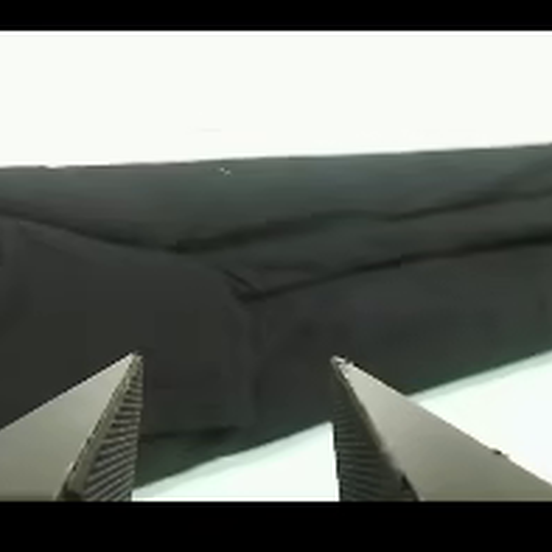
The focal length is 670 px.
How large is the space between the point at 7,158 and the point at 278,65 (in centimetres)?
18.9

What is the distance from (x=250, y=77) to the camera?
1.441ft

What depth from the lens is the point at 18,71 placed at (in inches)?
14.54

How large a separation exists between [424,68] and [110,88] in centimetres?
24.2

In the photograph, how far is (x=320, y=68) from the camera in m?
0.466

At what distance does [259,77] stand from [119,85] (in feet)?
0.313

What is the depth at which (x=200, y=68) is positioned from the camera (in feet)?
1.387

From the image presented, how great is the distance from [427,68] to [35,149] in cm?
29.7

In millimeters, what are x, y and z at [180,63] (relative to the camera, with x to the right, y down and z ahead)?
(-59, -133, 417)

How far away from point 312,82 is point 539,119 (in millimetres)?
215

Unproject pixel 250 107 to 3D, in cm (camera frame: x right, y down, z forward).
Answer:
(-1.6, -10.9, 43.7)

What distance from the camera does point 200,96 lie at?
1.382 feet

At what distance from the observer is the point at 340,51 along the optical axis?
475mm

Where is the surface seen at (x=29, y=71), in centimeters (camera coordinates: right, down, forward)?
(-13.8, -11.5, 37.3)

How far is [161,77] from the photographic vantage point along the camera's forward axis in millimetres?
410

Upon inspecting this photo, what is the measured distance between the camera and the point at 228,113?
43.0cm

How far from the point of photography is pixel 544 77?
567 millimetres
